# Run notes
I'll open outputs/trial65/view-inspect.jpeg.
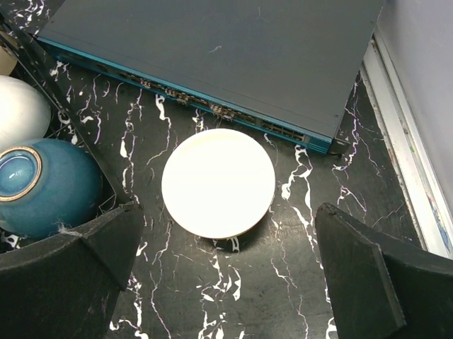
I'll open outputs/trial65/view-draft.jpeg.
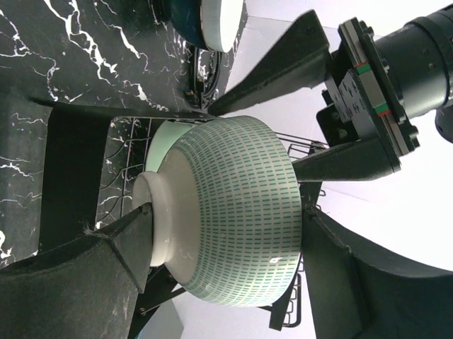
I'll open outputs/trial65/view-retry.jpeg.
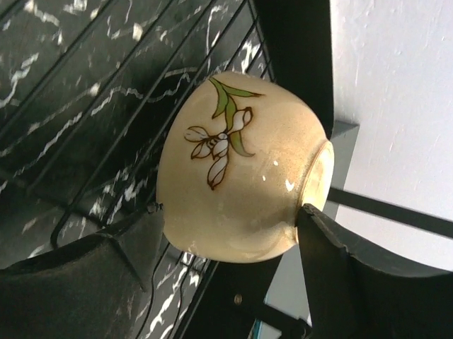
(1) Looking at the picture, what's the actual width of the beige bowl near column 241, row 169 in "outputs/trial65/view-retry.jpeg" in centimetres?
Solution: 8.8 centimeters
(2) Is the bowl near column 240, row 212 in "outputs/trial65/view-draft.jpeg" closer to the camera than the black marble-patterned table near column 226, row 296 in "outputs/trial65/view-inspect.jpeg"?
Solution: Yes
